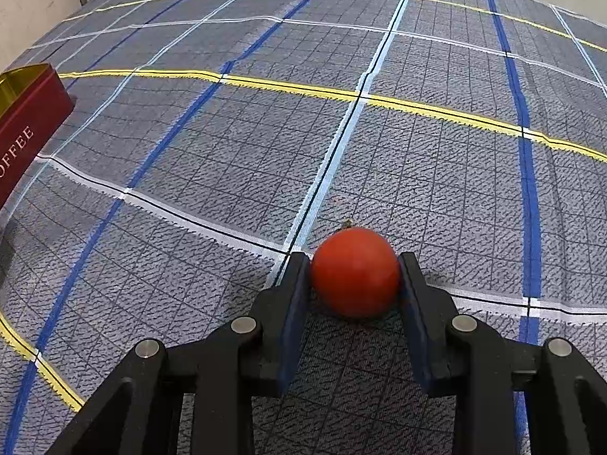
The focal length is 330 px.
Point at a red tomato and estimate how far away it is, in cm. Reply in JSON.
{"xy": [354, 265], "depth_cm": 10.1}
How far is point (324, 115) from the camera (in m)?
0.188
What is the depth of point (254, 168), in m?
0.162
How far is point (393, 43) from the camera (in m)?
0.247
